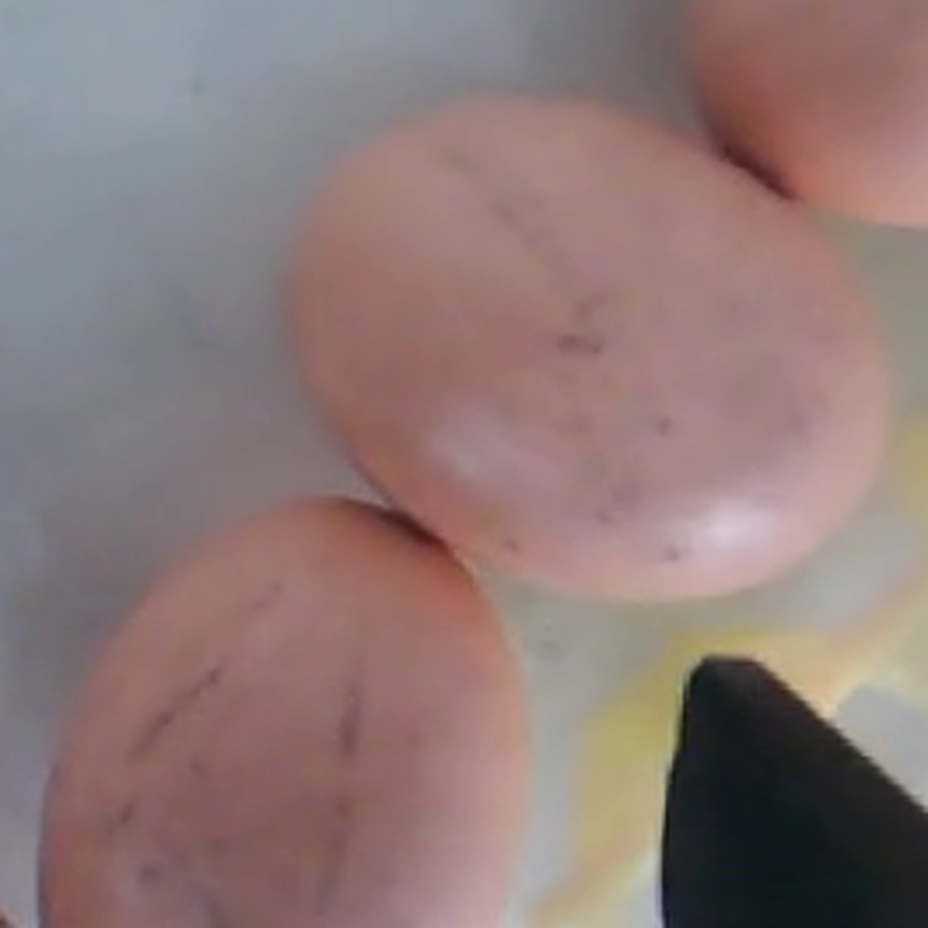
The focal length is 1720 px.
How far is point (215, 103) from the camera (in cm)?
17.1
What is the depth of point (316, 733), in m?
0.14
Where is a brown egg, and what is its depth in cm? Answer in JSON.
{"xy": [288, 779], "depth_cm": 14.0}
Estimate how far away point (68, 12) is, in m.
0.17
